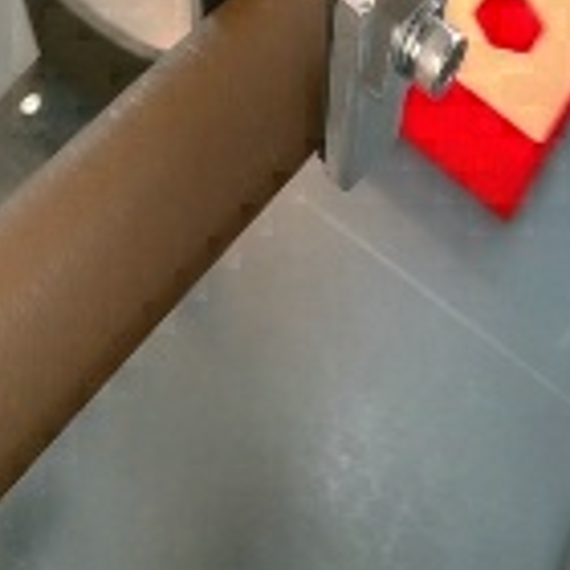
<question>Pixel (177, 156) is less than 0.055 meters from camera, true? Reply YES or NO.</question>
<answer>NO.</answer>
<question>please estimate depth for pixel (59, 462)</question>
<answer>Approximately 0.280 meters.</answer>
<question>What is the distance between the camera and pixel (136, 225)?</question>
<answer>Approximately 0.111 meters.</answer>
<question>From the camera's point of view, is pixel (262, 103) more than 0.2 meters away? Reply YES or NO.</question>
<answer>NO.</answer>
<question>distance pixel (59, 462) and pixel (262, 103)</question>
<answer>Approximately 0.203 meters.</answer>
